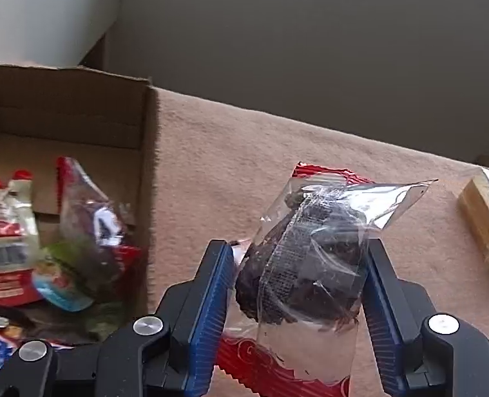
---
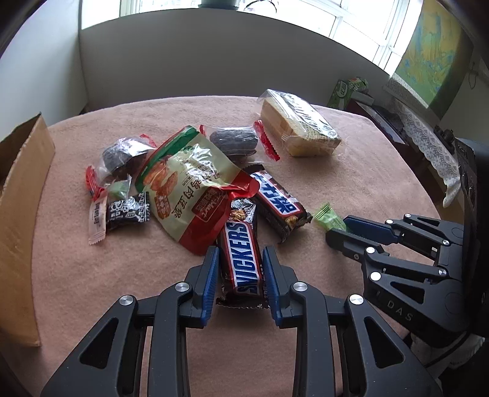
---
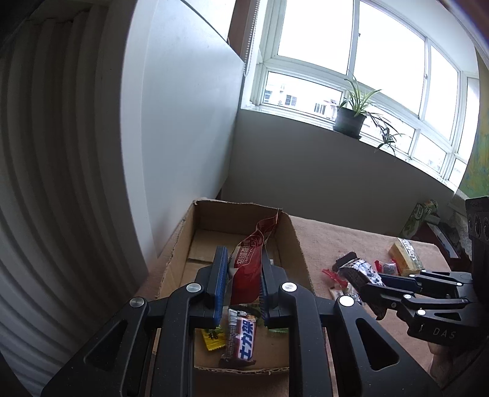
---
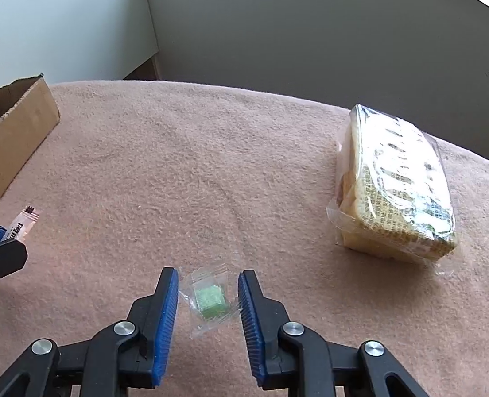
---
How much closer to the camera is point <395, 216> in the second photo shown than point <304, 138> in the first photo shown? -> 19.0 cm.
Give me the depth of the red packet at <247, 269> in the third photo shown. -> 9.8 cm.
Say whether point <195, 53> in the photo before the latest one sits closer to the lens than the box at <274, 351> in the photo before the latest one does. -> No.
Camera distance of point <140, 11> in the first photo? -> 71.7 cm.
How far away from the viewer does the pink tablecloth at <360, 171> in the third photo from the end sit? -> 23.2 cm.
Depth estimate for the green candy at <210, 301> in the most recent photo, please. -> 11.2 cm.
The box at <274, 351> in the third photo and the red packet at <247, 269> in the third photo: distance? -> 16.2 cm.
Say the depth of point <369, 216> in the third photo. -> 84.1 cm.
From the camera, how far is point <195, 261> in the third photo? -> 27.5 cm.
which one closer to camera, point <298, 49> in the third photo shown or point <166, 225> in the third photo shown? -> Point <166, 225> in the third photo shown.
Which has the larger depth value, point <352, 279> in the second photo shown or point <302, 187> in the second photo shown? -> Point <302, 187> in the second photo shown.
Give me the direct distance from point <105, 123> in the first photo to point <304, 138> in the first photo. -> 18.9 cm.
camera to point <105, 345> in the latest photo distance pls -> 6.0 cm.
